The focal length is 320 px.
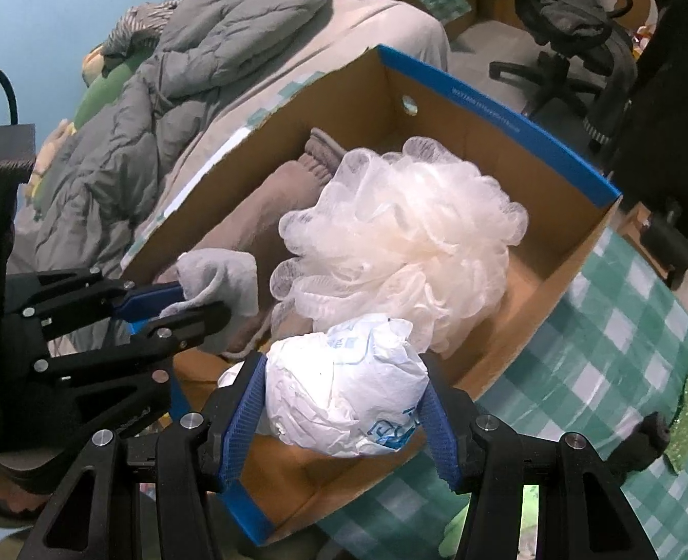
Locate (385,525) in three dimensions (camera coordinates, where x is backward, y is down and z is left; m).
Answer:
(-0.214, 0.213, -0.037)

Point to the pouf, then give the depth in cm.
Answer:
[398,241], 15.9 cm

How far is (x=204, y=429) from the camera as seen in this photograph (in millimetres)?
70

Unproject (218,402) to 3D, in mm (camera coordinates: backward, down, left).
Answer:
(-83, 36, 37)

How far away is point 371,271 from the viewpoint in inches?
6.30

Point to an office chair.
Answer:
[563,20]

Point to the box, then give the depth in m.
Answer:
(533, 129), 0.165 m

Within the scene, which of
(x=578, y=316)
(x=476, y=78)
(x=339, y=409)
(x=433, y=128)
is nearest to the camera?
(x=339, y=409)

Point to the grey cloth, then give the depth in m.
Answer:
[222,283], 0.160 m

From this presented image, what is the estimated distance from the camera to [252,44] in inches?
26.56

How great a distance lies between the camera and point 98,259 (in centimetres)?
60.1

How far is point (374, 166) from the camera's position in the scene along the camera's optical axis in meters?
0.148

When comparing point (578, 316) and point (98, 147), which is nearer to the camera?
point (578, 316)

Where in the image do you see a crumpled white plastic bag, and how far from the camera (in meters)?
(347, 386), 0.100 meters

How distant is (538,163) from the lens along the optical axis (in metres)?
0.184

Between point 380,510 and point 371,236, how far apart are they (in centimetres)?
22.9

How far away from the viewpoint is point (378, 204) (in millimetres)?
152

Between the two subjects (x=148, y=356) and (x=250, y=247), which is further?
(x=250, y=247)

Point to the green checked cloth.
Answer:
(624,328)

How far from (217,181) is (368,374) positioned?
0.198 meters

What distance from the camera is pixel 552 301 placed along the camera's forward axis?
0.463 feet

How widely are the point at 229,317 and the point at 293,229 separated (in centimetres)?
6.2

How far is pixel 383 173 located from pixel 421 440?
0.444 feet
